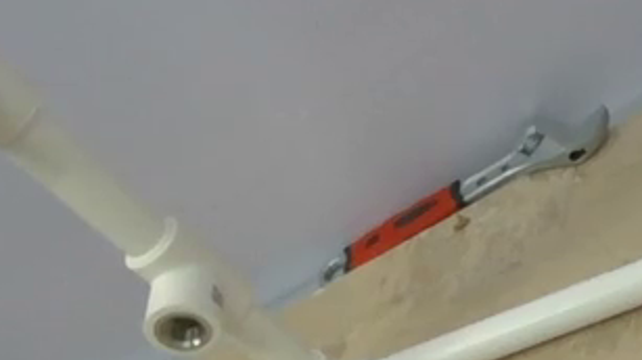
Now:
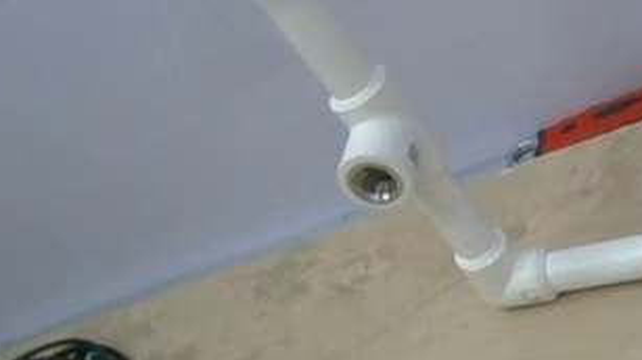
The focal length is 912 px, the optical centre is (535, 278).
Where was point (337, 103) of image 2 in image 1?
[133, 261]
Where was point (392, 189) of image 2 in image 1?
[201, 334]
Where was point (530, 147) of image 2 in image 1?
[339, 264]
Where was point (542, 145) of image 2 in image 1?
[350, 261]
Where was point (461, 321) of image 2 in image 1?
out of view
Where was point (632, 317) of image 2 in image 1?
out of view
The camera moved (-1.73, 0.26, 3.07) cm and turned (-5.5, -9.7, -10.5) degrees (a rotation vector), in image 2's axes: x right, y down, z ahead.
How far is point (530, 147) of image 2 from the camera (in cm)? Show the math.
In image 1: (339, 264)
Lens distortion: small
Corrected for the turn = (339, 264) rotated by (5.5, 9.7, 10.5) degrees = (508, 156)
Disparity in x = 508 - 530 = -22 px
Pixels from centre = 508 - 535 = -27 px
Depth = (focal length * move right - pixels from centre * move ahead) / disparity = (912 * (-1.73) - (-27) * 3.07) / (-22) = (-1577.76 - (-82.89)) / (-22) = -1494.87 / (-22) = 67.9 cm
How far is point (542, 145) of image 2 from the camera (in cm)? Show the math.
In image 1: (350, 261)
Lens distortion: small
Corrected for the turn = (350, 261) rotated by (5.5, 9.7, 10.5) degrees = (519, 155)
Disparity in x = 519 - 542 = -23 px
Pixels from centre = 519 - 535 = -16 px
Depth = (focal length * move right - pixels from centre * move ahead) / disparity = (912 * (-1.73) - (-16) * 3.07) / (-23) = (-1577.76 - (-49.12)) / (-23) = -1528.64 / (-23) = 66.5 cm
